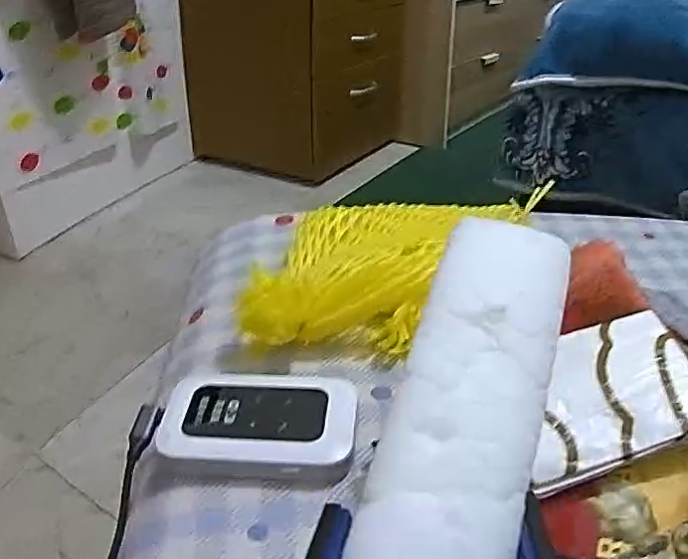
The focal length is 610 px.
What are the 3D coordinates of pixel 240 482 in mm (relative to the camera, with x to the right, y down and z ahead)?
(-50, 93, 272)

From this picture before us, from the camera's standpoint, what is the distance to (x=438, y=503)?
0.10 metres

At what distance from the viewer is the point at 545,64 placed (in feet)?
1.84

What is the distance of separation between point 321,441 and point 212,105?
149.2cm

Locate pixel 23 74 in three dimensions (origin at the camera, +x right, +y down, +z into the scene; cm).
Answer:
(-71.9, -47.6, 118.4)

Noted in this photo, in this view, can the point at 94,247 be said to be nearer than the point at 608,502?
No

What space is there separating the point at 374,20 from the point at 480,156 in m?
0.49

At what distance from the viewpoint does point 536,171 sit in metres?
0.68

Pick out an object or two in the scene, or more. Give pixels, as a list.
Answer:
- yellow mesh net [349, 290]

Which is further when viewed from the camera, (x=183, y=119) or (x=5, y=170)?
(x=183, y=119)

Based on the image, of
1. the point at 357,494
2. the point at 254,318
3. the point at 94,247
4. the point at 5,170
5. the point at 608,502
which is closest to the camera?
the point at 608,502

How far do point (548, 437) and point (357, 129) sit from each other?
1.47 metres

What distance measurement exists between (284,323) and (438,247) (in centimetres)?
10.0

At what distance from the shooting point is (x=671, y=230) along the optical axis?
1.598 ft

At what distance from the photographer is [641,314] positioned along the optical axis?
0.826 feet

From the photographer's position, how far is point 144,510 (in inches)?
10.36

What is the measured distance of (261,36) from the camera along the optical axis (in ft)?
4.64

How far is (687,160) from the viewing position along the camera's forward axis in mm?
580
